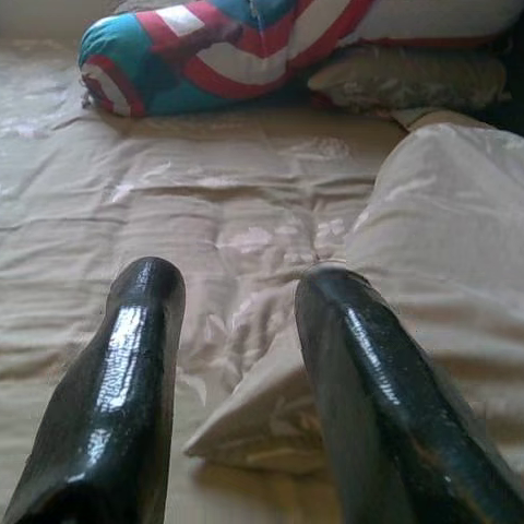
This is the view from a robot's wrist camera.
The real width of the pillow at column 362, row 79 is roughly 4.5 inches.
